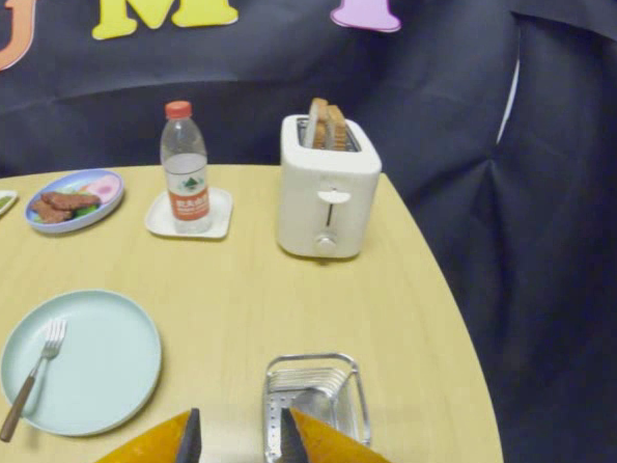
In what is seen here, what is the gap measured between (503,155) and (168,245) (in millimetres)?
839

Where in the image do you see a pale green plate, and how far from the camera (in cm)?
(103, 378), 27.5 cm

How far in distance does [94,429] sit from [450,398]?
0.374 m

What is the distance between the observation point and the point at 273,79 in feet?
2.331

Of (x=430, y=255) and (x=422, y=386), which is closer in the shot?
(x=422, y=386)

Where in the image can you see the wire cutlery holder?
[316, 369]

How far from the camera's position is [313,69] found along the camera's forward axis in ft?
2.318

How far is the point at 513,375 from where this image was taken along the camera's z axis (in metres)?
0.667

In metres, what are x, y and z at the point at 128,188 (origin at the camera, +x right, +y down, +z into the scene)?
(-0.361, -0.111, 0.608)

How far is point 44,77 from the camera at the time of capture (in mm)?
570

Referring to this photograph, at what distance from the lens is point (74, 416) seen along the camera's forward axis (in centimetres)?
22.5

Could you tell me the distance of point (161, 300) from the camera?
389mm

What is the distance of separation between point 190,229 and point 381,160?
0.569 metres

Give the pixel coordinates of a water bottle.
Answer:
(186, 164)

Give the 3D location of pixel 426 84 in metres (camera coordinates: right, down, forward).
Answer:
(0.317, -0.432, 0.735)

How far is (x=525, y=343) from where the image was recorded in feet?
2.162

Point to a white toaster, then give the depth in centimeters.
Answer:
(326, 190), 40.3 centimeters

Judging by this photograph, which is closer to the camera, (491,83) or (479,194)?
(491,83)

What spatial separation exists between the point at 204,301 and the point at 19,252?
377mm

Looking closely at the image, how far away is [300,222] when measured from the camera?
17.35 inches

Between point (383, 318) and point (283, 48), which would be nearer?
point (383, 318)

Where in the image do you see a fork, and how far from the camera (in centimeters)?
[33,378], 23.1 centimeters
